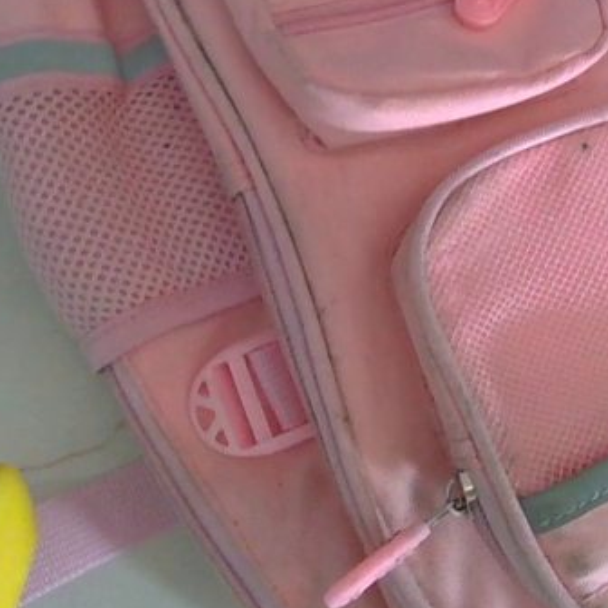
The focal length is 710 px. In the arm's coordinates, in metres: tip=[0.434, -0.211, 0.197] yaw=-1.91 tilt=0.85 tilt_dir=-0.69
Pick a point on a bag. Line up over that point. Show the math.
Bag: at (558, 257)
Where the gripper would land: (236, 492)
Error right in the picture ≈ 0.075 m
Error up in the picture ≈ 0.060 m
Picture right, in the arm's axes = (cos(yaw), sin(yaw)) = (cos(-1.91), sin(-1.91)) = (-0.333, -0.943)
Picture up, in the arm's axes = (-sin(yaw), cos(yaw)) = (0.943, -0.333)
Move = error right * picture right + error up * picture up = 0.075 * (-0.333, -0.943) + 0.060 * (0.943, -0.333) = (0.032, -0.091) m
New position = tip + move = (0.434, -0.211) + (0.032, -0.091) = (0.466, -0.302) m
Distance to move = sqrt(0.032^2 + (-0.091)^2) = 0.096 m
Lined up before the move (within 0.02 m)? 0.096 >= 0.02, so no
